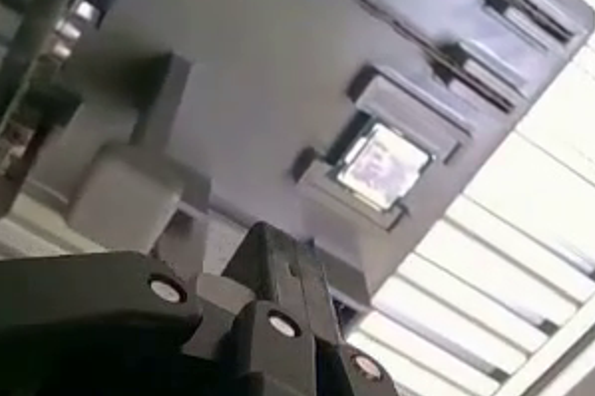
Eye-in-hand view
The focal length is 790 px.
how wide the square silver processor chip at [385, 164] is in m? Just the number. Answer: 0.035
the depth at the square silver processor chip at [385, 164] in m? Just the number. Answer: 0.362
